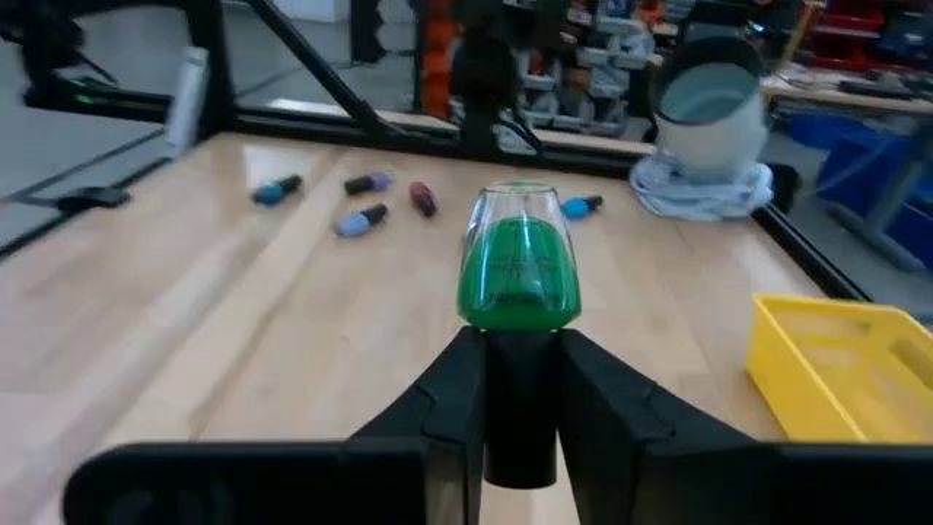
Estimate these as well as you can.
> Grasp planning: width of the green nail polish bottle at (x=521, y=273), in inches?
About 0.9 inches.
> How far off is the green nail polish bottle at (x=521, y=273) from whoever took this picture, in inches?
About 3.7 inches.
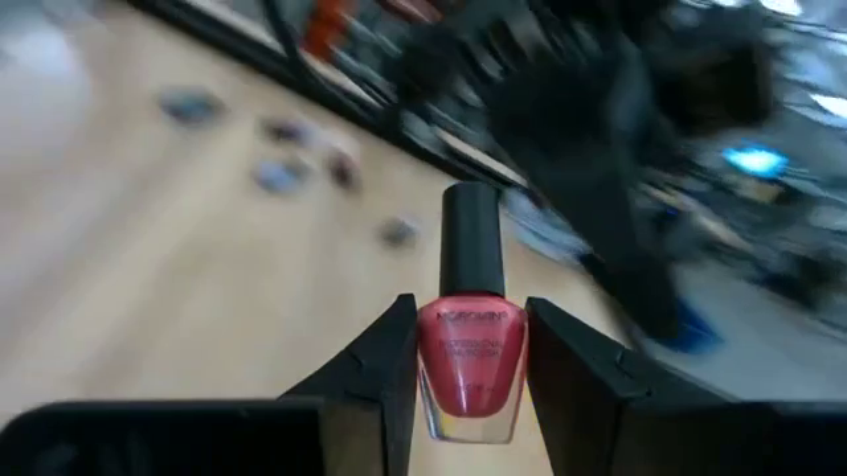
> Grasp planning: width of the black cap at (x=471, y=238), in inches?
About 0.6 inches.
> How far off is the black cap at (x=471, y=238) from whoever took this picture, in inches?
About 4.2 inches.
